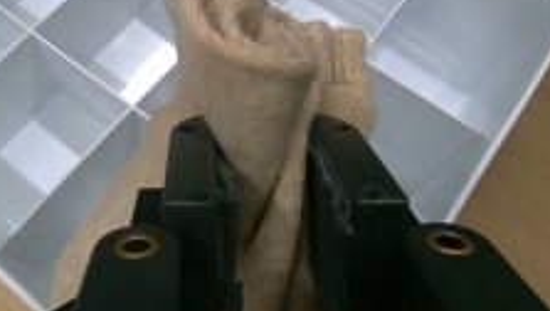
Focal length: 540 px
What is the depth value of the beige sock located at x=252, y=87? ~82 mm
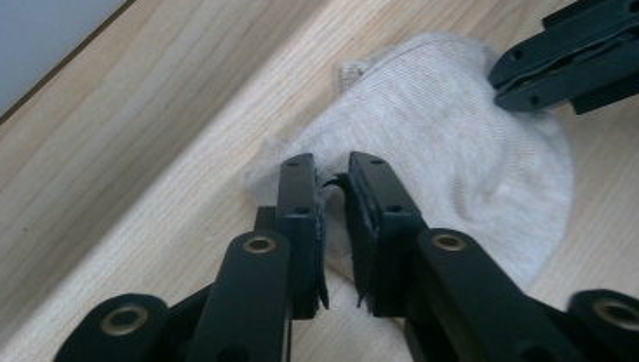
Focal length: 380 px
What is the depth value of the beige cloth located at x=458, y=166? ~101 mm
